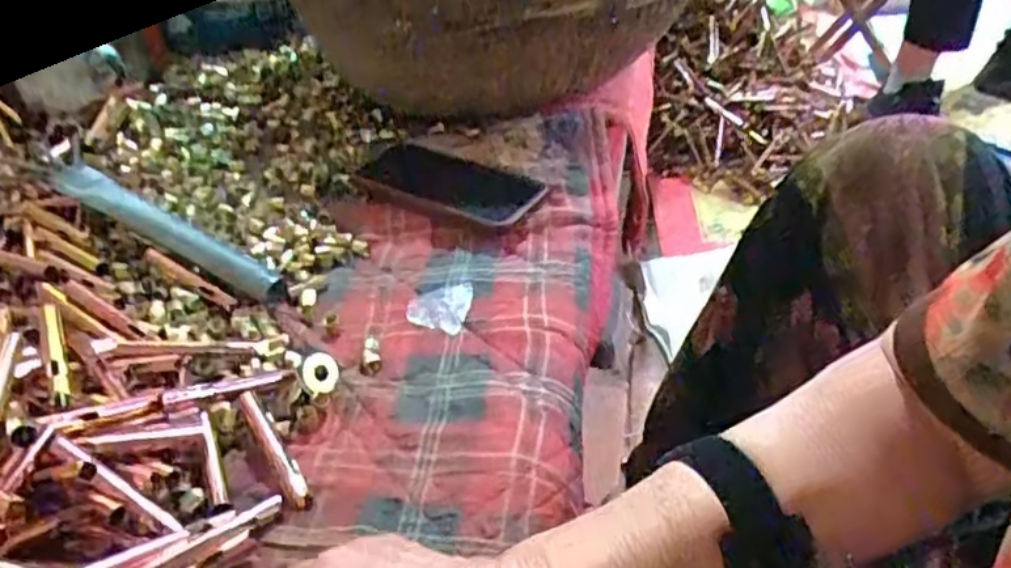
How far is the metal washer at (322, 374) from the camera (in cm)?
48.3
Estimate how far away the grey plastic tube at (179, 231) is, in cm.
58.2
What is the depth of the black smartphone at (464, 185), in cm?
64.6
